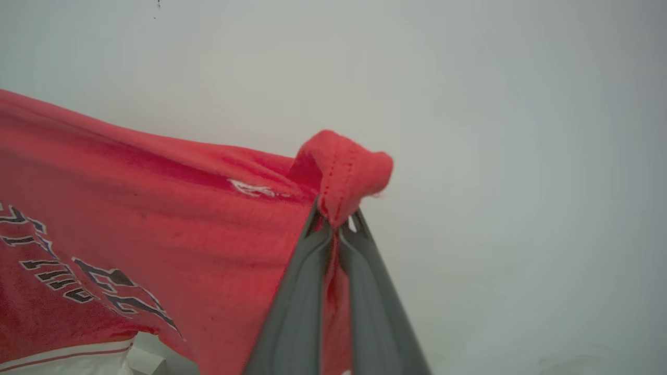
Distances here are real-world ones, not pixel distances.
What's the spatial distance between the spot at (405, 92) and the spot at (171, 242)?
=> 286 mm
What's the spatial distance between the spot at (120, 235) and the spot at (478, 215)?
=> 381 mm
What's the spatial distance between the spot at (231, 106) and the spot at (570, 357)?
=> 633 mm
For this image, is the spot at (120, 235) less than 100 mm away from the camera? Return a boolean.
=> false
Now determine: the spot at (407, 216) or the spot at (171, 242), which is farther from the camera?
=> the spot at (407, 216)
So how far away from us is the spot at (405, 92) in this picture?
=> 307 mm
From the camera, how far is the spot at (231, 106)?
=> 337 mm
